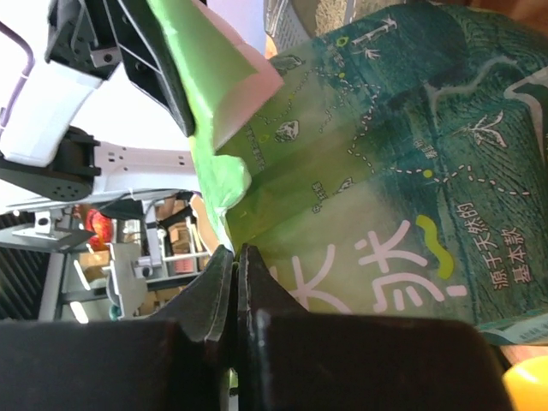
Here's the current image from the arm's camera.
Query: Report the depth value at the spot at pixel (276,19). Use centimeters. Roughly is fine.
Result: 46 cm
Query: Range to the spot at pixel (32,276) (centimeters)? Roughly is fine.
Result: 271 cm
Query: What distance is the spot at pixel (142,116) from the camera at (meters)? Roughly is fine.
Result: 0.85 m
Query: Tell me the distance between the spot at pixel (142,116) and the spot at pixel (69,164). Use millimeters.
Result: 406 mm
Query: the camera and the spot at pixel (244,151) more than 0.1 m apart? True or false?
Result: true
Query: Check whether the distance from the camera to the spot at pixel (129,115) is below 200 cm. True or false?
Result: true
